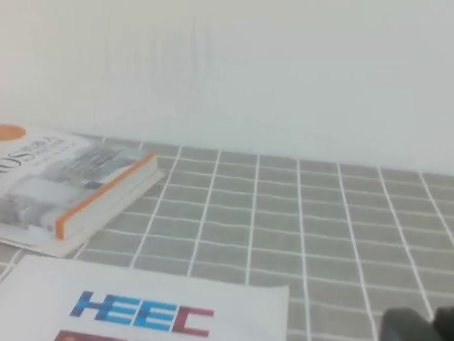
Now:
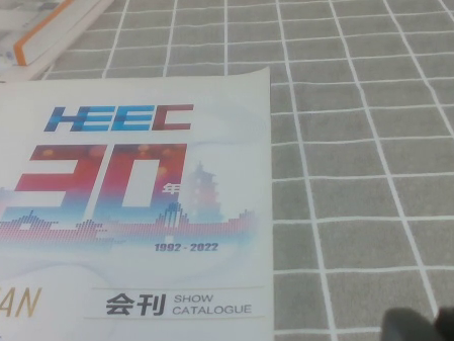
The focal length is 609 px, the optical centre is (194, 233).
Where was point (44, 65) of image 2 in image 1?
[80, 241]
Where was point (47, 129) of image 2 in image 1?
[72, 313]
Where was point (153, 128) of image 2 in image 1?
[173, 329]
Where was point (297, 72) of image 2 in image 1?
[313, 290]
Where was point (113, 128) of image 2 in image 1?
[135, 322]
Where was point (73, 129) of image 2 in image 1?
[97, 317]
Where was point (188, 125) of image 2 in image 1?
[206, 333]
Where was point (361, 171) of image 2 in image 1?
out of view
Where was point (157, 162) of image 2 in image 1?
out of view
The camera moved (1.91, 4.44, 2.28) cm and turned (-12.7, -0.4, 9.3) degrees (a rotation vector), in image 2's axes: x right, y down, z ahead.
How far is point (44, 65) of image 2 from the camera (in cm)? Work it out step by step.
Same point in image 1: (80, 241)
Lens distortion: small
With the camera's turn undone = (80, 241) rotated by (12.7, 0.4, -9.3) degrees = (74, 123)
Parallax in y = 123 - 65 = 58 px
Pixels from centre = 123 - 233 = -110 px
Depth = (focal length * move down - pixels from centre * move ahead) / parallax = (609 * 4.44 - (-110) * 2.28) / 58 = (2703.96 - (-250.8)) / 58 = 2954.76 / 58 = 50.9 cm
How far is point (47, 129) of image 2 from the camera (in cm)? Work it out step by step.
Same point in image 1: (72, 313)
Lens distortion: small
With the camera's turn undone = (72, 313) rotated by (12.7, 0.4, -9.3) degrees = (81, 196)
Parallax in y = 196 - 129 = 67 px
Pixels from centre = 196 - 233 = -37 px
Depth = (focal length * move down - pixels from centre * move ahead) / parallax = (609 * 4.44 - (-37) * 2.28) / 67 = (2703.96 - (-84.36)) / 67 = 2788.32 / 67 = 41.6 cm
